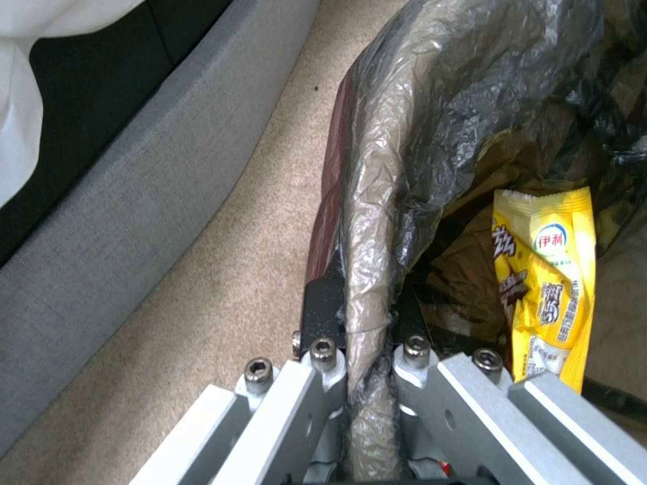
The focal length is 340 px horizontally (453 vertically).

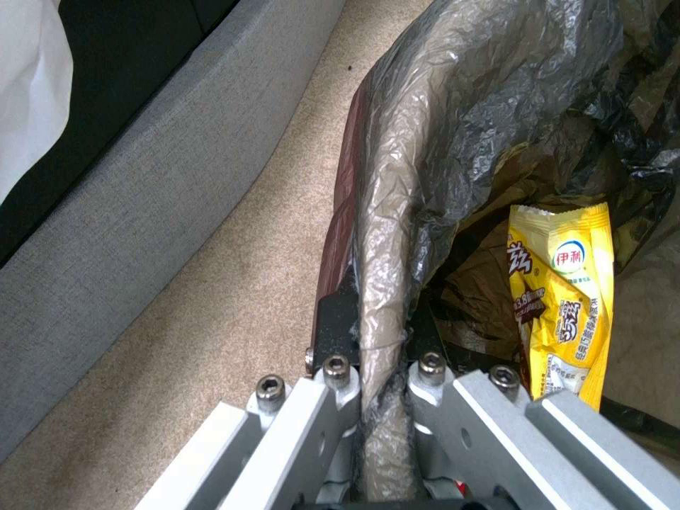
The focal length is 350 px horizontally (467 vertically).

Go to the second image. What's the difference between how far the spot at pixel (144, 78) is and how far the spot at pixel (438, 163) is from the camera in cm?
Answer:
around 27.6 centimeters
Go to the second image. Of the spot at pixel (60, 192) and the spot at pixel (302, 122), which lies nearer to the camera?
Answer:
the spot at pixel (60, 192)
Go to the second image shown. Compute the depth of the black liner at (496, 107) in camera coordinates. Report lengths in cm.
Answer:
around 13.9 centimeters
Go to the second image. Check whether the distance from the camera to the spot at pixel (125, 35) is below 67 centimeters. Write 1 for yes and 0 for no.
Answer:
1
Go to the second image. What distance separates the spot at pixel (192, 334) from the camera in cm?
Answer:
around 49.9 centimeters
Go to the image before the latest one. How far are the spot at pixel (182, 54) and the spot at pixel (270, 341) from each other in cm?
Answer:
around 34.5 centimeters
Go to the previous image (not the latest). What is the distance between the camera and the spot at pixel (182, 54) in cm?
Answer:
around 50.1 centimeters
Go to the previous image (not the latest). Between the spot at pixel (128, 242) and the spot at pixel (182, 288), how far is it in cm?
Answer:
around 10.0 centimeters
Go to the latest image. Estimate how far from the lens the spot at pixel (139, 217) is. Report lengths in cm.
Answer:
around 45.2 centimeters
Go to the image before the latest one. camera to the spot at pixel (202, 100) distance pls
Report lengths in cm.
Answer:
around 51.2 centimeters
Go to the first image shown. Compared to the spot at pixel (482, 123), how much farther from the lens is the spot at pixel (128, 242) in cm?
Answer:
around 34.4 centimeters
